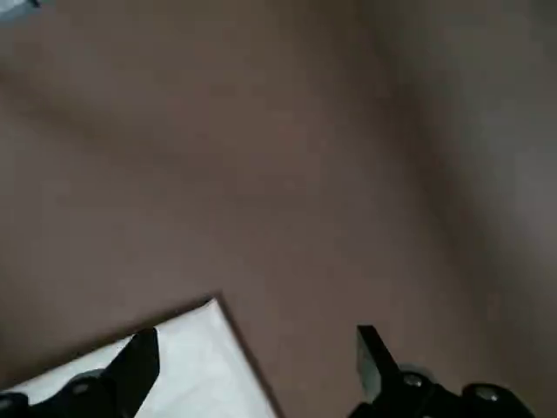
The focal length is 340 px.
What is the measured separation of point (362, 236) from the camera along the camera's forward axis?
1.478 feet

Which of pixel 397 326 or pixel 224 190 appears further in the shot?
pixel 397 326

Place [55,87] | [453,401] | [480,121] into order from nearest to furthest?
[453,401] → [55,87] → [480,121]

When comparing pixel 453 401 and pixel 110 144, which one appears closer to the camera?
pixel 453 401

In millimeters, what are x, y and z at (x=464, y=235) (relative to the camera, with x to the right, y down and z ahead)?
(254, 34, 461)

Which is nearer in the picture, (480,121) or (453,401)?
(453,401)

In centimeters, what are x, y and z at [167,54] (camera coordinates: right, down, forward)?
(-14.0, -19.5, 41.8)

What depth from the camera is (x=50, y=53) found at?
0.407 metres

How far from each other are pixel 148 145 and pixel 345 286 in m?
0.314

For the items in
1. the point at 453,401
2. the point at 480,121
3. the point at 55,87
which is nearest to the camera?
the point at 453,401

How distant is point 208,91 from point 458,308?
17.55 inches

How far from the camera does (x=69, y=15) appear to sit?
0.406 m

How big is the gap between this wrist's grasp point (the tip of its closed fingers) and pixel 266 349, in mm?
323

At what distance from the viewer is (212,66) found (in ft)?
1.387

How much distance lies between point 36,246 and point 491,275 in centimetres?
60.5

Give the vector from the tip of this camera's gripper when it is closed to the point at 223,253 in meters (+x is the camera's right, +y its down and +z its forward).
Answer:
(-0.065, 0.002, 0.283)

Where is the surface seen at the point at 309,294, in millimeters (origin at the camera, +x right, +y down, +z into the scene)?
(40, 112, 450)

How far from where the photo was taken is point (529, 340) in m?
0.477

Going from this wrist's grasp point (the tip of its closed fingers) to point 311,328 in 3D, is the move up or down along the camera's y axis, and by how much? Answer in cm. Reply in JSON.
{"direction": "down", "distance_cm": 10.4}

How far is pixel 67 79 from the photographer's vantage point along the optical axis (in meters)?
0.410

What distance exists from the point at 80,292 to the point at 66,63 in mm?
285

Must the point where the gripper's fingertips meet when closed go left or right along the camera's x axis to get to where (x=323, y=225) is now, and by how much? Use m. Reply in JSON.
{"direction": "right", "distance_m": 0.066}

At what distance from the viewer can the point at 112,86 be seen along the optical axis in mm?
415

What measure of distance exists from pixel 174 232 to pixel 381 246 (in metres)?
0.274

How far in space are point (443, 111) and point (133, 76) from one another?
1.323ft

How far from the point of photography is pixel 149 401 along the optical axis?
17.07 inches

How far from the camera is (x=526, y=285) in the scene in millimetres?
472
